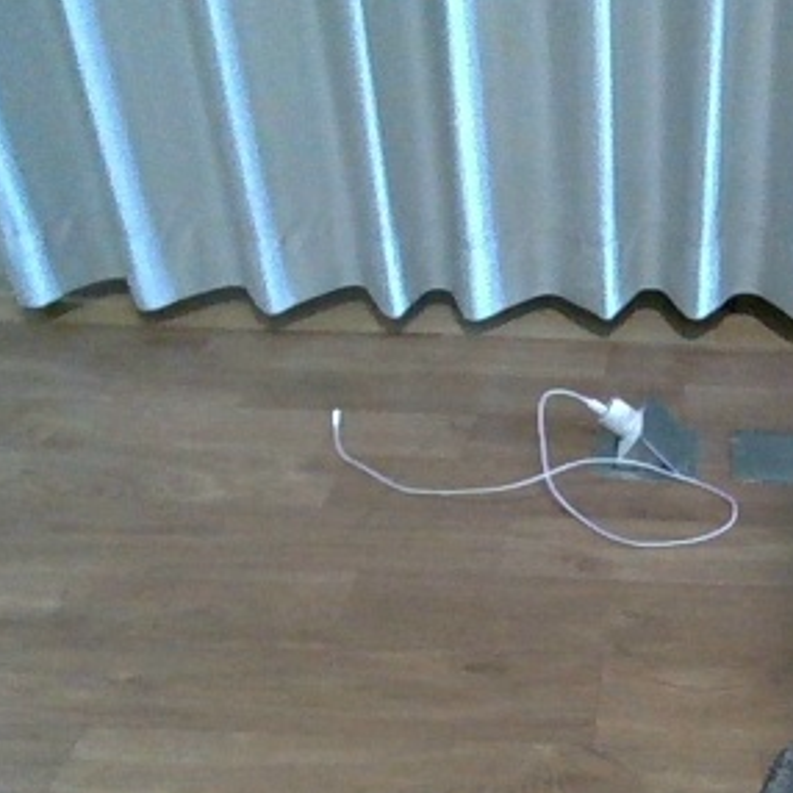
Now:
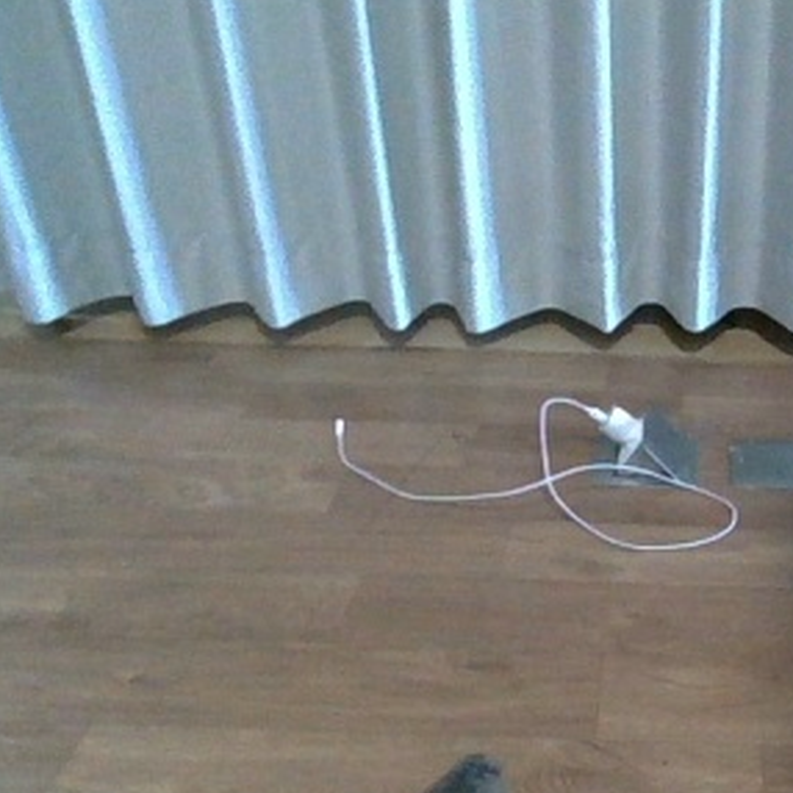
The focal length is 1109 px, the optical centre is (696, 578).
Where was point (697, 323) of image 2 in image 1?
[698, 310]
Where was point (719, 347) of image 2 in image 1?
[720, 334]
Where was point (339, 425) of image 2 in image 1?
[335, 415]
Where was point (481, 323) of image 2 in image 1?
[478, 309]
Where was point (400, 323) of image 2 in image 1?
[396, 309]
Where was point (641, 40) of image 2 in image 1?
[642, 23]
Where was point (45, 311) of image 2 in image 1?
[39, 295]
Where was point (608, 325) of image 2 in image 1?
[608, 312]
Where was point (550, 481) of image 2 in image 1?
[549, 474]
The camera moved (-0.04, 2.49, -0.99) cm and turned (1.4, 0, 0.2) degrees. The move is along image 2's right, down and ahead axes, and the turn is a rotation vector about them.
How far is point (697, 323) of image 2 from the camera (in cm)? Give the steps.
In image 1: (698, 310)
Lens distortion: small
With the camera's turn undone = (698, 310) rotated by (-1.4, 0, -0.2) degrees = (697, 339)
Shift in y = 339 - 323 = 16 px
Pixels from centre = 339 - 578 = -239 px
Depth = (focal length · move down - pixels from centre · move ahead) / shift = (1109 · 2.49 - (-239) · (-0.99)) / 16 = (2761.41 - 236.61) / 16 = 2524.8 / 16 = 157.8 cm
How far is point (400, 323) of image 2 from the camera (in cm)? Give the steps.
In image 1: (396, 309)
Lens distortion: small
With the camera's turn undone = (396, 309) rotated by (-1.4, 0, -0.2) degrees = (397, 339)
Shift in y = 339 - 323 = 16 px
Pixels from centre = 339 - 578 = -239 px
Depth = (focal length · move down - pixels from centre · move ahead) / shift = (1109 · 2.49 - (-239) · (-0.99)) / 16 = (2761.41 - 236.61) / 16 = 2524.8 / 16 = 157.8 cm
